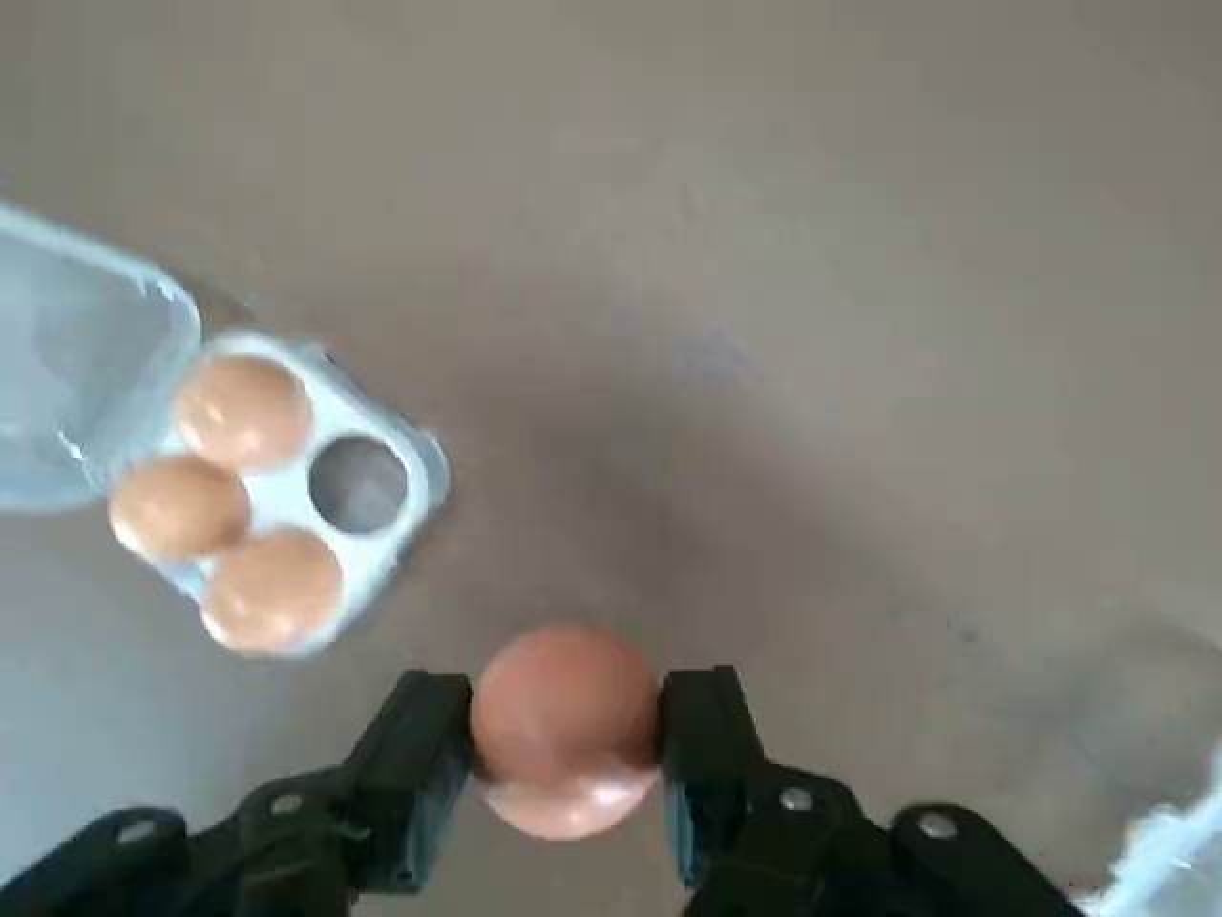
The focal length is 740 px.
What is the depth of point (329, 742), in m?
0.333
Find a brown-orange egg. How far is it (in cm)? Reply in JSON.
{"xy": [564, 726], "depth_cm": 12.5}
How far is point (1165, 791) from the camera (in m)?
0.300
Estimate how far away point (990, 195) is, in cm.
26.9
